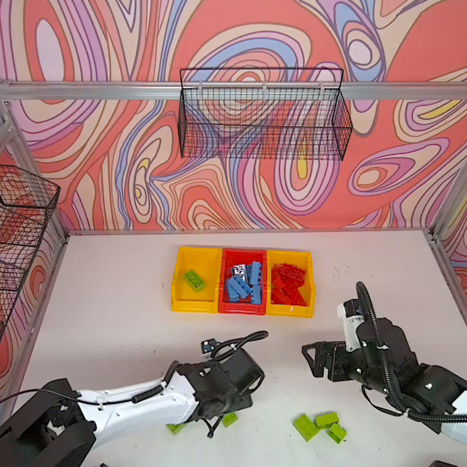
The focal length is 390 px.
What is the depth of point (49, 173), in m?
1.119
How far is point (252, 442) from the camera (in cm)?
84.2
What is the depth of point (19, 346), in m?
1.032
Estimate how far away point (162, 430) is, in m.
0.849
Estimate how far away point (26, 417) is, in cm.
45.7
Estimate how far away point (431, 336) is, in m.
1.016
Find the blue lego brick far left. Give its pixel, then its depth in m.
(237, 287), 1.038 m
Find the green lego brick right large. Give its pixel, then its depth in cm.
(303, 424), 84.6 cm
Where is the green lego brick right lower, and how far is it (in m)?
(336, 432), 0.825 m
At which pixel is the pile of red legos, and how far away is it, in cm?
(287, 279), 108.7 cm
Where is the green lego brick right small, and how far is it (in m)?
(321, 420), 0.842 m
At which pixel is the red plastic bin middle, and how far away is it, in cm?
(230, 257), 106.9 cm
